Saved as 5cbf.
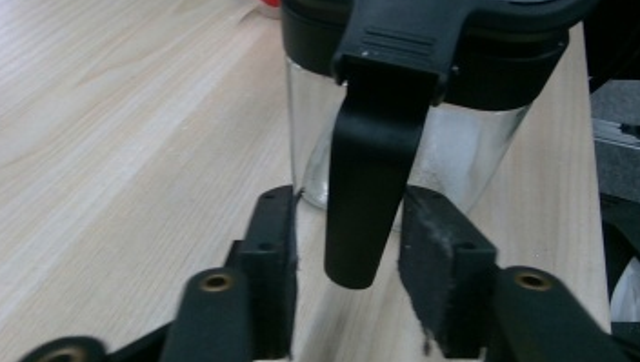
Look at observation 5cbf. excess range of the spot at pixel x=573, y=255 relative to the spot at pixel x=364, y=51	7cm
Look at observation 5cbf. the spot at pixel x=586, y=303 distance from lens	14cm
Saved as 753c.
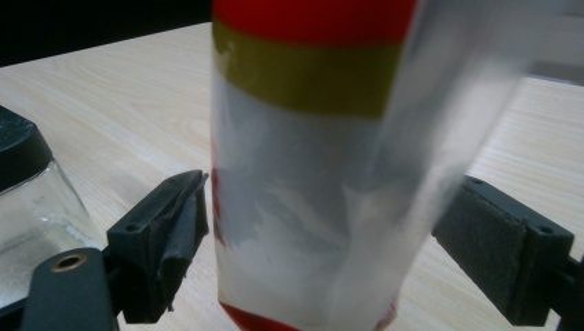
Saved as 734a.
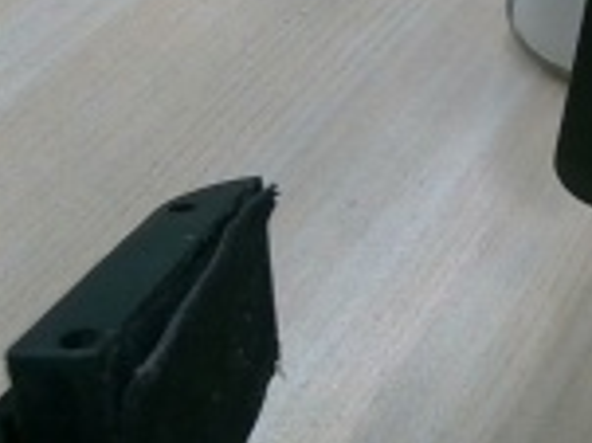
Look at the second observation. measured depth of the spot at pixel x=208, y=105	33cm
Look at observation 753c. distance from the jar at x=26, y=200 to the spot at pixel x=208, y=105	22cm
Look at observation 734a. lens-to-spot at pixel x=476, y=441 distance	13cm
